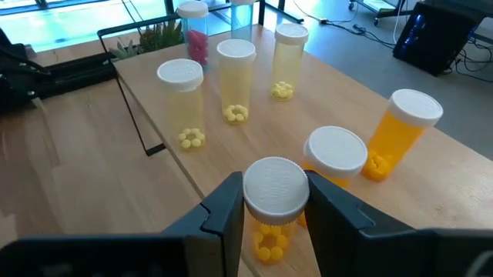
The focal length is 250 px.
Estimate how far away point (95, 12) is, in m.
2.474
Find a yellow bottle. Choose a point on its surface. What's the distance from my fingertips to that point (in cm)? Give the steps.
Where the fingertips would meet: pixel (275, 181), depth ≈ 10.9 cm
Yellow bottle: pixel (276, 191), depth ≈ 9.5 cm
Ahead = object depth − fingertip depth = 9.5 − 10.9 = -1.4 cm
Right of the fingertips ≈ -0.1 cm
Down from the fingertips ≈ 0.2 cm
Straight-line distance = √(ahead² + right² + down²) = √((-1.4)² + (-0.1)² + 0.2²) = 1.4 cm
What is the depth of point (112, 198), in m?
0.312
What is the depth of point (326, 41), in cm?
264.1
